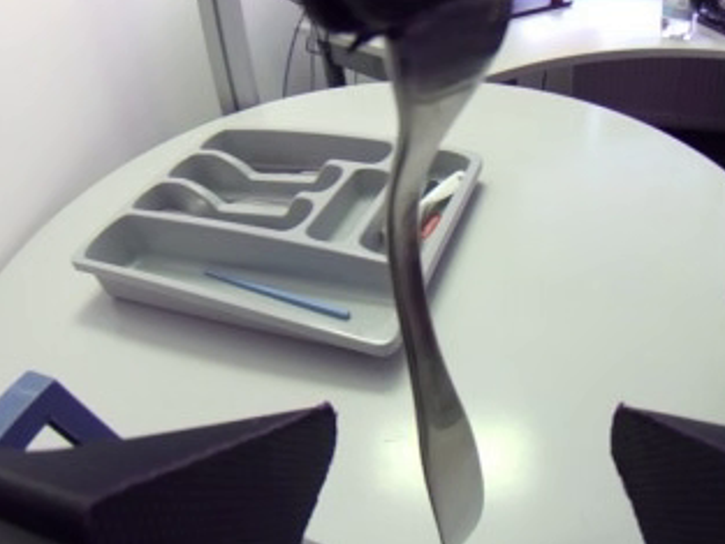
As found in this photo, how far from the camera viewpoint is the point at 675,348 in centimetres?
34.2

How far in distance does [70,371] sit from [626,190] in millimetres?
601

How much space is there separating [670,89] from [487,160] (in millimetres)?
1778

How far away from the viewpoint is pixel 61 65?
2.403ft

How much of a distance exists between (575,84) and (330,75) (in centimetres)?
109.4

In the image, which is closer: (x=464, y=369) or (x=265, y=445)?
(x=265, y=445)

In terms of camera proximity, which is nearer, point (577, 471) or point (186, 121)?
point (577, 471)

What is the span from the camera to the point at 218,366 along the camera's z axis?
1.366 ft

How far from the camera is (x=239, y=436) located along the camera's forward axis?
74 mm

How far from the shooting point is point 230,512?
0.07 m

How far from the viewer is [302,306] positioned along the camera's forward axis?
451 mm

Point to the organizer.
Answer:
(172,281)

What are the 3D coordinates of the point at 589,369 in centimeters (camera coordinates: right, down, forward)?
(16.1, 7.0, 34.6)

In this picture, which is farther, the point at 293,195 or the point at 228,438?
the point at 293,195

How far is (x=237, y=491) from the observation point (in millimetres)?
70

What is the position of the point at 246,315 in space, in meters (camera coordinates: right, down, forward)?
(-0.091, 0.033, 0.402)

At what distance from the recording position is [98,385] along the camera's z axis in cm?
42.5

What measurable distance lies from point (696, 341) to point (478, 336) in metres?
0.17
